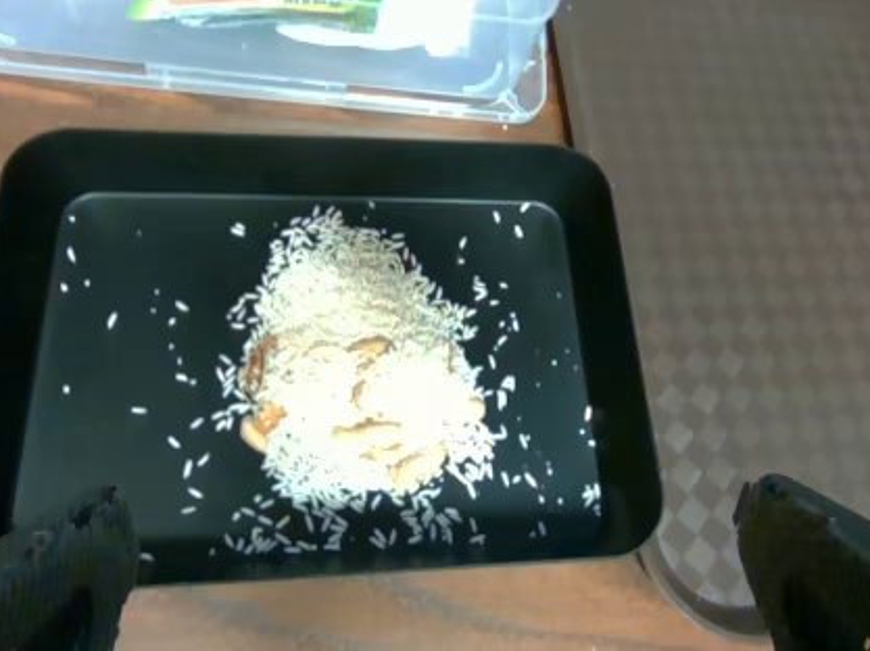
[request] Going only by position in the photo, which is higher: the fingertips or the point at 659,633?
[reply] The fingertips
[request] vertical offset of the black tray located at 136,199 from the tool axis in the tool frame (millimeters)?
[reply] 38 mm down
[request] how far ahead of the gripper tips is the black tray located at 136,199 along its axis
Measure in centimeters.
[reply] Approx. 23.9 cm
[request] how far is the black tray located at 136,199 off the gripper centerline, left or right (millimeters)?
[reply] 142 mm to the left
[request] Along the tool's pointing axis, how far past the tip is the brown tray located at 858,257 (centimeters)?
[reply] Approx. 27.2 cm
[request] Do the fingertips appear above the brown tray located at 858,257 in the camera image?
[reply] No
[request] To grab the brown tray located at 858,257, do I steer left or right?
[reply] Right
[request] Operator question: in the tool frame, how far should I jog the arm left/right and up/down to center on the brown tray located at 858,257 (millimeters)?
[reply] 239 mm to the right, 84 mm down
